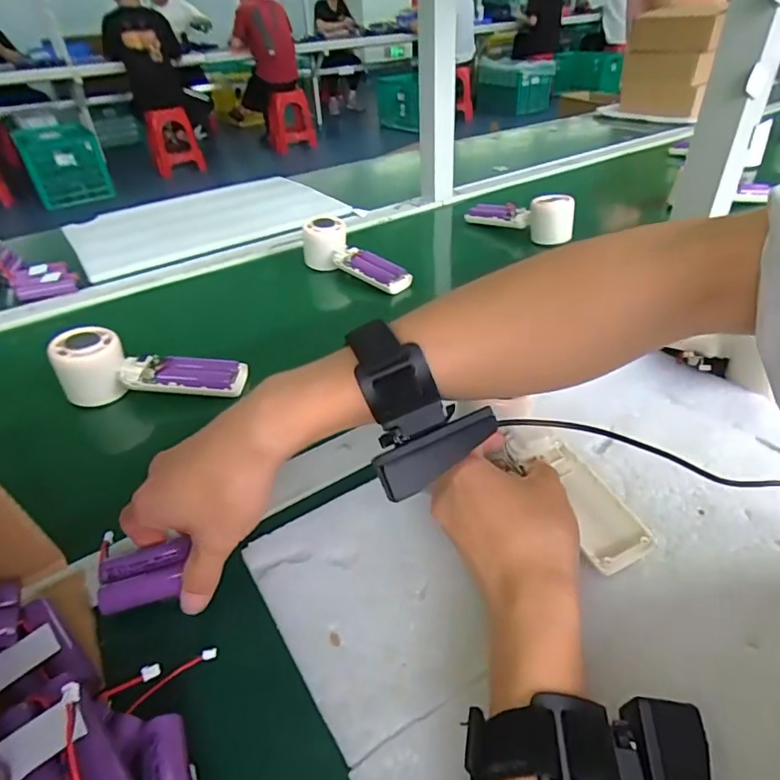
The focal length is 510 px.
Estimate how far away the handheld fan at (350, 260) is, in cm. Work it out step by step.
Opposite edges: (302, 240), (412, 276)
Physical span ≈ 15.1 cm
Span in the image = √((412 - 302)² + (276 - 240)²) = 116 px
Depth = focal length · physical span / span in the image = 510 · 15.1 / 116 = 66.4 cm
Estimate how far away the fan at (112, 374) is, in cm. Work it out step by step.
Opposite edges: (56, 377), (247, 364)
Physical span ≈ 17.7 cm
Span in the image = √((247 - 56)² + (377 - 364)²) = 191 px
Depth = focal length · physical span / span in the image = 510 · 17.7 / 191 = 47.3 cm
